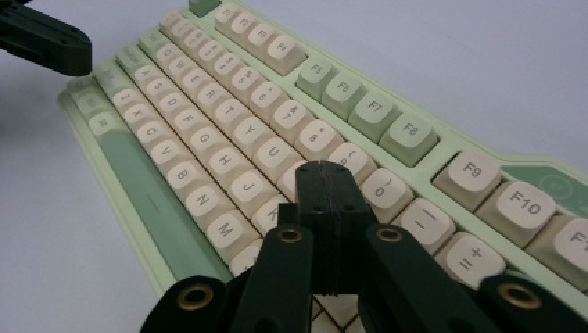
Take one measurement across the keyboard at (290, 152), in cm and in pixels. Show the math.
Physical size ≈ 24.2 cm
Edge pixels: (80, 140), (572, 169)
Size in pixels = sqrt((572 - 80)^2 + (169 - 140)^2) = 493 px
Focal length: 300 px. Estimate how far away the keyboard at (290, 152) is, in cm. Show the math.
Distance = focal length * physical size / size in pixels = 300 * 24.2 / 493 = 14.7 cm
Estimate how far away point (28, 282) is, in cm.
15.9
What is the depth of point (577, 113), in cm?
15.8
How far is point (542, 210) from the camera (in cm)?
9.9
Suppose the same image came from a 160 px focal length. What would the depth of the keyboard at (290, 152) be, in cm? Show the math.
Distance = focal length * physical size / size in pixels = 160 * 24.2 / 493 = 7.9 cm
